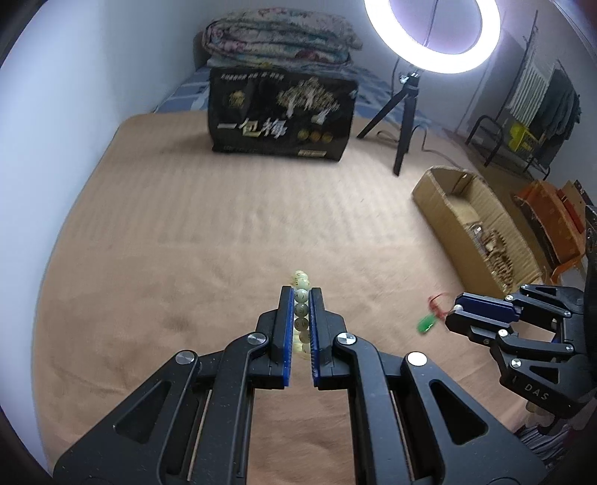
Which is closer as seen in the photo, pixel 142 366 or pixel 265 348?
pixel 265 348

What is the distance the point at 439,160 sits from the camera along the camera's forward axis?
49.5 centimetres

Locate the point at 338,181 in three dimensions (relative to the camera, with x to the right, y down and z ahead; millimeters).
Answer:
(62, -86, 359)

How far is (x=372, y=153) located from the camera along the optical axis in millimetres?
438

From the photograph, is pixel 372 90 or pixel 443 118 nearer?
pixel 372 90

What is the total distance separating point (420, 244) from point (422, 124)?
2.037 feet

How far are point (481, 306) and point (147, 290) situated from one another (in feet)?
1.04

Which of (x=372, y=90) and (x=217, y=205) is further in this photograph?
(x=372, y=90)

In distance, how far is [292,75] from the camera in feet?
0.93

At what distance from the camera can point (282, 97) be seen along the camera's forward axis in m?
0.31

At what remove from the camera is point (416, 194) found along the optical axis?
351 millimetres

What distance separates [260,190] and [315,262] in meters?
0.13

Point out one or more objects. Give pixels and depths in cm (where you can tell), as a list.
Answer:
- ring-light tripod [406,124]
- black bag [283,111]: 32.7 cm

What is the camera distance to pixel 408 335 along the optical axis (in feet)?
0.73

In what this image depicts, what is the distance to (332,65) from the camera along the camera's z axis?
898mm

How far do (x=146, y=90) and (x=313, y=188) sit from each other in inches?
22.68

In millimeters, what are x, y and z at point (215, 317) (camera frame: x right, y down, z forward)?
(-84, 81, 207)

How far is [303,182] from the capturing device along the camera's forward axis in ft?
1.13
